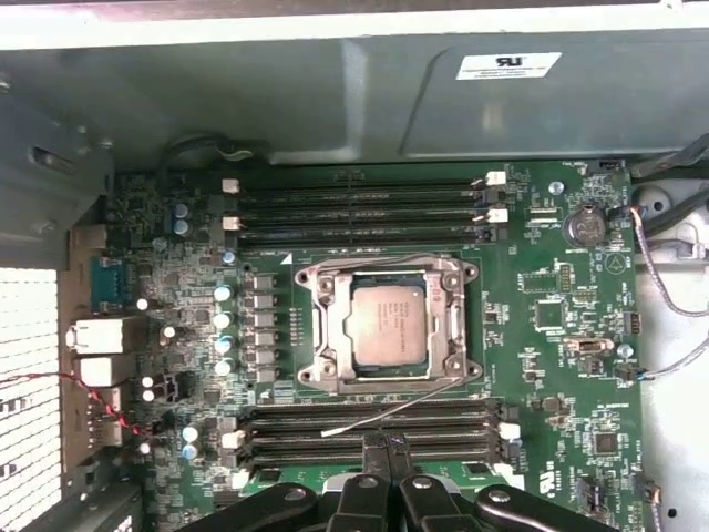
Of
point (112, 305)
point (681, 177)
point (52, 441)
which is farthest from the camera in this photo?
point (681, 177)

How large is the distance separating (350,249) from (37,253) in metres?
0.152

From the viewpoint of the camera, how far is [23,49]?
0.104m

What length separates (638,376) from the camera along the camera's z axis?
0.760ft

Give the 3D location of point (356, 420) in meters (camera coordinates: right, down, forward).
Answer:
(0.001, 0.083, 0.244)

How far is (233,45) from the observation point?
0.106m

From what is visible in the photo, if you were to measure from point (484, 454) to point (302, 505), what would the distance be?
0.172 m

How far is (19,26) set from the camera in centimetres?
10.1

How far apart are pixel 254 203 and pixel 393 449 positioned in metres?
0.160

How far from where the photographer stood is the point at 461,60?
0.140 meters

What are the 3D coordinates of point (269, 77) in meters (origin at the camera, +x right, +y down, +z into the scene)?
(-0.030, -0.067, 0.151)

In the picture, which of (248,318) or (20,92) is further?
(248,318)

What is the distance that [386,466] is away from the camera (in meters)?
0.127

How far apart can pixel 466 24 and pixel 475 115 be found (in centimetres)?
9.1

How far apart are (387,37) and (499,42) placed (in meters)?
0.044

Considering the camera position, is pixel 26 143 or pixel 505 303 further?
pixel 505 303

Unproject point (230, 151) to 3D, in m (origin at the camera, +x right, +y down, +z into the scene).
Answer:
(-0.064, -0.062, 0.226)

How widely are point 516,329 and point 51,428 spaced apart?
9.58 inches

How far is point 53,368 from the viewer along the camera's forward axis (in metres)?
0.208

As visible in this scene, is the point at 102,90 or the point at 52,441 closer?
the point at 102,90

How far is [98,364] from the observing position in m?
0.220

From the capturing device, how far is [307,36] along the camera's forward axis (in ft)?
0.334

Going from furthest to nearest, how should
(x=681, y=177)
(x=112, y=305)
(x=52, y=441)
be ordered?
1. (x=681, y=177)
2. (x=112, y=305)
3. (x=52, y=441)
